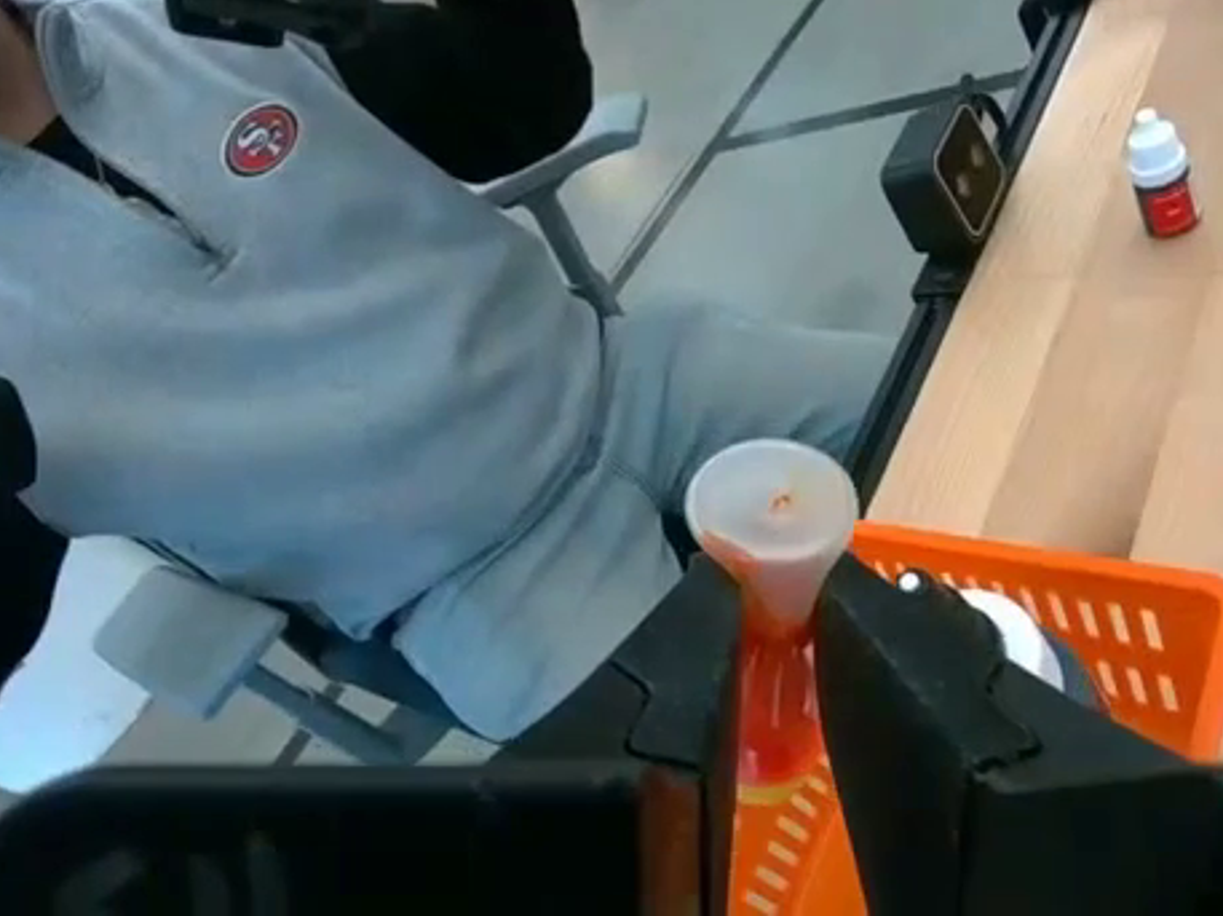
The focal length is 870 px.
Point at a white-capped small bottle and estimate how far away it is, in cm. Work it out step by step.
Location: (1160, 167)
Edge pixels: (1145, 112), (1176, 234)
Span in pixels = sqrt((1176 - 1145)^2 + (234 - 112)^2) = 126 px
Actual span ≈ 4.6 cm
Depth = focal length * actual span / span in pixels = 870 * 4.6 / 126 = 31.8 cm
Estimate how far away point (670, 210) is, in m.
2.508
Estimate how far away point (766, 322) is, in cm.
86.5
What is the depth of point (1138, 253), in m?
0.321
